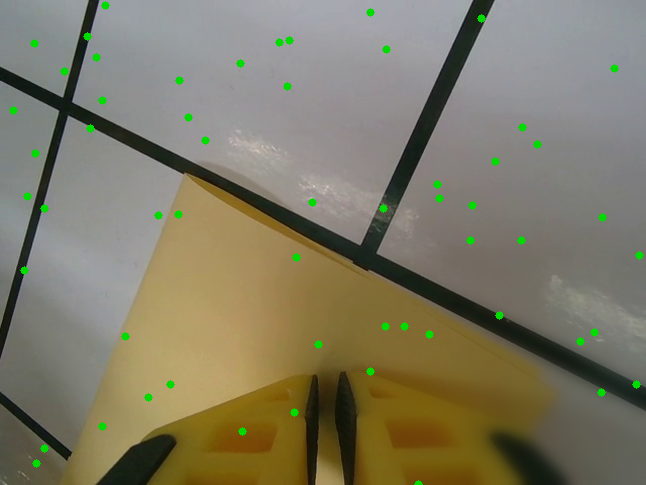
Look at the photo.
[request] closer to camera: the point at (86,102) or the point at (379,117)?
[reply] the point at (379,117)
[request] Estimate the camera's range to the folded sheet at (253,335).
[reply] 0.100m
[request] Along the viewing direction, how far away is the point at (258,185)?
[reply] 0.098m
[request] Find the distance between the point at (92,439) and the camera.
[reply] 0.122m
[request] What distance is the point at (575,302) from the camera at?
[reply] 0.077m
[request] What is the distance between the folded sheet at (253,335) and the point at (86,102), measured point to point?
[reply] 0.083m
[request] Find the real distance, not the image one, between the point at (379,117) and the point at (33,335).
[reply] 0.127m
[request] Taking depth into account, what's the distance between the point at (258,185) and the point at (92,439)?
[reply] 0.096m
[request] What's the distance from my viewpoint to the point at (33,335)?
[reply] 0.128m
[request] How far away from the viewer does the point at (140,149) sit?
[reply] 0.109m
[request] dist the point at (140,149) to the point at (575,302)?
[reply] 0.111m
